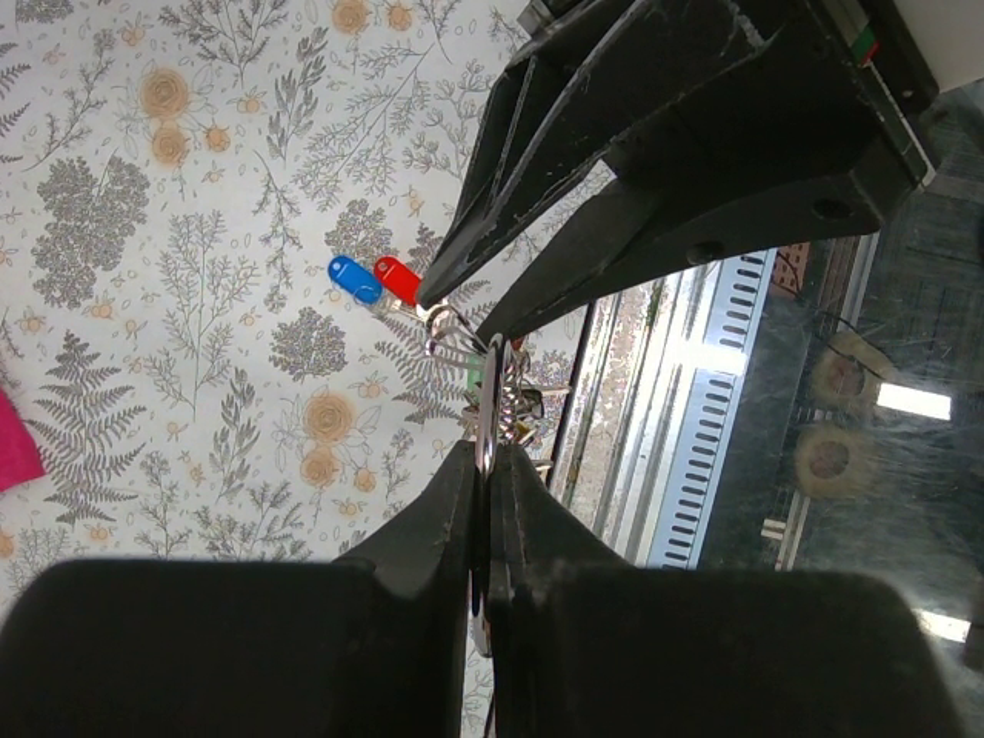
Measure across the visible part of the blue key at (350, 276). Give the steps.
Actual size ≈ 4.8 cm
Opposite edges: (333, 262), (379, 299)
Apparent size = sqrt((379 - 333)^2 + (299 - 262)^2) = 59 px
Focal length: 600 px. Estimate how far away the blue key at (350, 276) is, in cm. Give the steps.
Distance from the camera = focal length * actual size / apparent size = 600 * 4.8 / 59 = 48.8 cm
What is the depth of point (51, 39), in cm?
47.1
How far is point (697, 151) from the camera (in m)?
0.162
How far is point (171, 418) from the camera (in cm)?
48.2
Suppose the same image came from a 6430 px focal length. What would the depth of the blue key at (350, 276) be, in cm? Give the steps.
Distance from the camera = focal length * actual size / apparent size = 6430 * 4.8 / 59 = 523.1 cm
